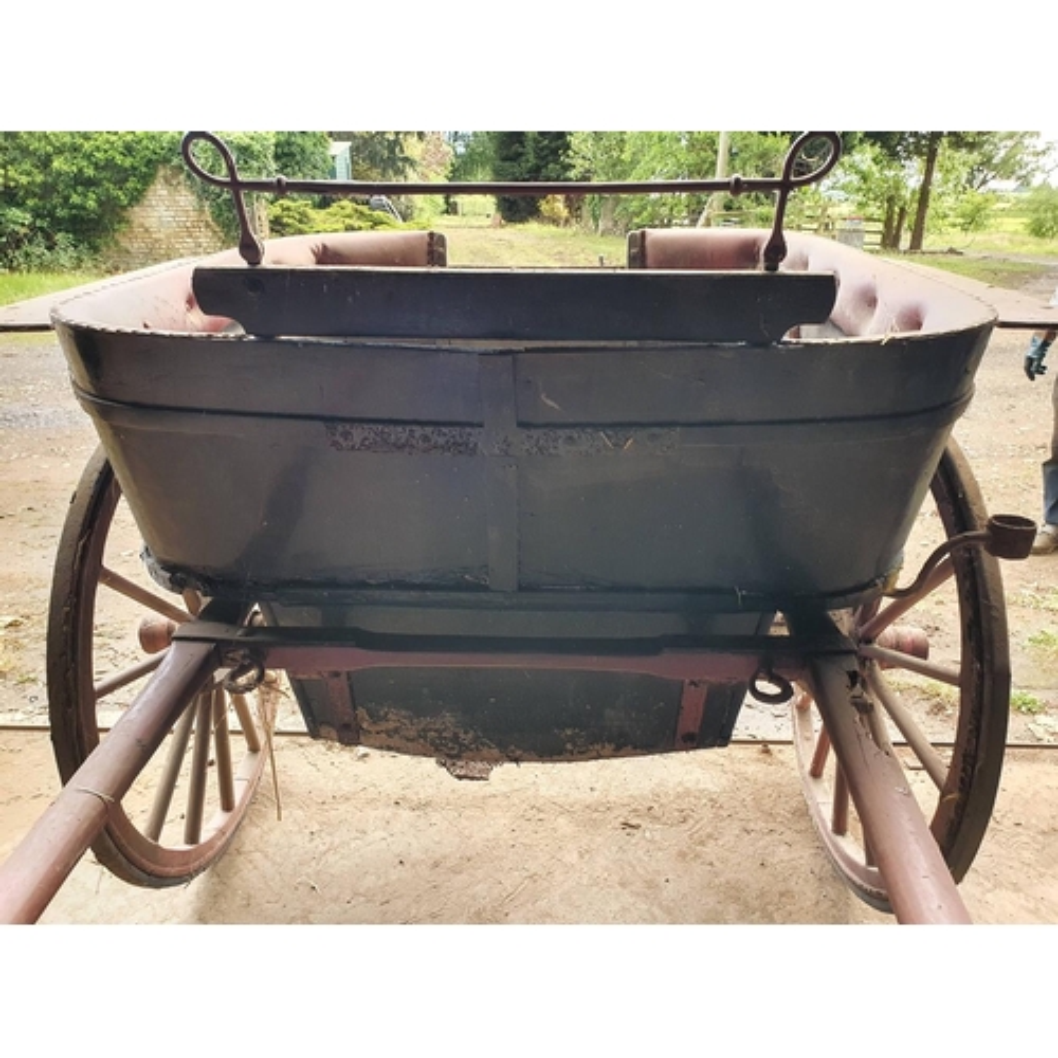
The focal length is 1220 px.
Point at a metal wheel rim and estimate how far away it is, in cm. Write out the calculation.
Pixel: (974, 703)
Endpoints: (885, 910), (957, 445)
Size in the image = √((957 − 885)² + (910 − 445)²) = 471 px
True size ≈ 79.7 cm
Distance from the camera = focal length × true size / size in the image = 1220 × 79.7 / 471 = 206.4 cm
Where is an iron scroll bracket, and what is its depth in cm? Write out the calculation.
Pixel: (796, 176)
Endpoints: (206, 183), (834, 163)
Size in the image = √((834 − 206)² + (183 − 163)²) = 628 px
True size ≈ 93.8 cm
Distance from the camera = focal length × true size / size in the image = 1220 × 93.8 / 628 = 182.2 cm
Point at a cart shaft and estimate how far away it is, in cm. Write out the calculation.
Pixel: (885, 800)
Endpoints: (822, 654), (938, 923)
Size in the image = √((938 − 822)² + (923 − 654)²) = 293 px
True size ≈ 38.6 cm
Distance from the camera = focal length × true size / size in the image = 1220 × 38.6 / 293 = 160.7 cm
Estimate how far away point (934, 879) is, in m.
1.52
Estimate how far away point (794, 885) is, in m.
2.58
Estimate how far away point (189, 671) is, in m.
1.76
